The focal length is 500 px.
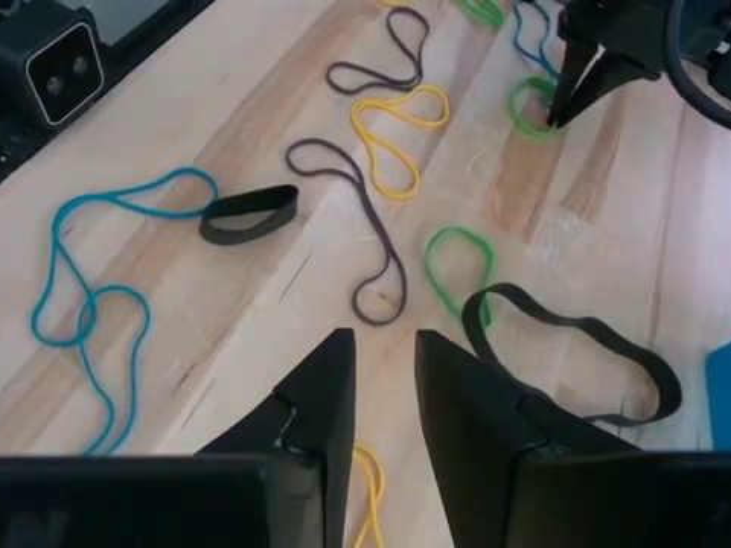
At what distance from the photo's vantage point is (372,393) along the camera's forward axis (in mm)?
260

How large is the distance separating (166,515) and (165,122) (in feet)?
0.966

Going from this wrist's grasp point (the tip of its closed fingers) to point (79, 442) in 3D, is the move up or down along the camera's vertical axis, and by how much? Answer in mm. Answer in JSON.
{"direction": "down", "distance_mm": 55}

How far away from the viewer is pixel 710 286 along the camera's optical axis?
377 millimetres

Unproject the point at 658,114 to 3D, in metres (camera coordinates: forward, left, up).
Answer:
(0.452, -0.264, 0.144)

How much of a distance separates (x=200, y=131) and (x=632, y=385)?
31.0 centimetres

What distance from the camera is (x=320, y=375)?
0.264 feet

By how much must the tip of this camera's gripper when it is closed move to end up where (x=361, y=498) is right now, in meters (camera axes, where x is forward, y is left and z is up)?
(0.128, 0.009, -0.090)

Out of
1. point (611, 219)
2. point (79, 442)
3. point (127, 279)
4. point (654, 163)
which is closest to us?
point (79, 442)

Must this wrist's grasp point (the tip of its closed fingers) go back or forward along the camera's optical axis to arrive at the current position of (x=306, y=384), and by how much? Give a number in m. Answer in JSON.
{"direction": "back", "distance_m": 0.033}

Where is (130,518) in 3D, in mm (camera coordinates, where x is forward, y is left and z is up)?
(33, 16, -17)

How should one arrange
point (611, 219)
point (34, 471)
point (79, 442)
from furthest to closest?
point (611, 219)
point (79, 442)
point (34, 471)

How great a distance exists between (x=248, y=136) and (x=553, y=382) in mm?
237

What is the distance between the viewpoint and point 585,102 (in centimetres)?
37.3

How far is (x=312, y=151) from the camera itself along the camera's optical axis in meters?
0.313

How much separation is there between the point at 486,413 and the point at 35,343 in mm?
223

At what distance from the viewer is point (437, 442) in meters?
0.092

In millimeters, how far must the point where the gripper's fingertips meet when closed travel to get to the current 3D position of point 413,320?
178

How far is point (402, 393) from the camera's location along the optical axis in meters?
0.266

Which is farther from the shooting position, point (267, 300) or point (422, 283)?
point (422, 283)

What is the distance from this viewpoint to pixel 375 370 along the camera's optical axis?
0.266m

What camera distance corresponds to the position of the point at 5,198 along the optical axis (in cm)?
24.0

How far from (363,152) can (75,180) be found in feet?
0.557

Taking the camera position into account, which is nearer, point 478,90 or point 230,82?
point 230,82

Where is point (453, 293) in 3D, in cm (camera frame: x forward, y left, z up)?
(30.2, -5.2, -1.1)

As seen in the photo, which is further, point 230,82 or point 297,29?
point 297,29

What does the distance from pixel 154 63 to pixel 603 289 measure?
0.329 meters
